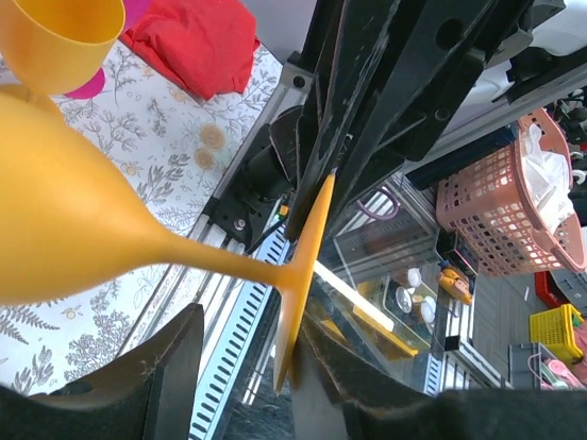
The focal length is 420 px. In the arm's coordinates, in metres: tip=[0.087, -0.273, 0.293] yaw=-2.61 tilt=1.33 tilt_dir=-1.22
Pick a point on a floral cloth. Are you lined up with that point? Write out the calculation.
Floral cloth: pixel (172, 144)
Going straight down, the gripper lands at: (238, 312)
Offset right in the image: about 0.088 m, after correcting for the viewing angle (in raw pixels, the point is left of the landing spot)
Offset up in the image: about 0.289 m
Image right, in the arm's axes = (cos(yaw), sin(yaw)) = (cos(-2.61), sin(-2.61)) = (-0.862, -0.507)
Image up, in the arm's axes = (-sin(yaw), cos(yaw)) = (0.507, -0.862)
Move = offset right * image right + offset up * image up = 0.088 * (-0.862, -0.507) + 0.289 * (0.507, -0.862) = (0.071, -0.294) m
New position = tip + move = (0.087, -0.273) + (0.071, -0.294) = (0.158, -0.567) m
Length of the move = sqrt(0.071^2 + (-0.294)^2) = 0.302 m
Lined up (within 0.02 m)? 0.302 >= 0.02, so no
